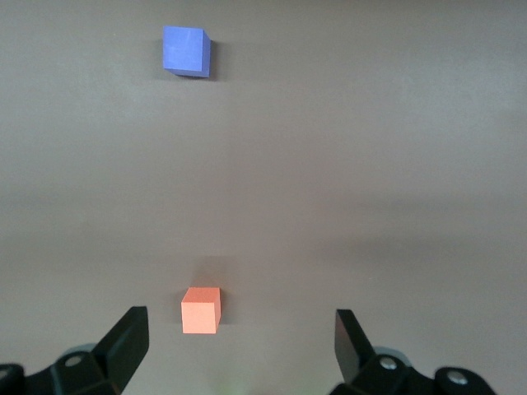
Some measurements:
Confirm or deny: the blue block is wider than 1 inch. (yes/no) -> yes
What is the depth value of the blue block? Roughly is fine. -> The depth is 19 inches.
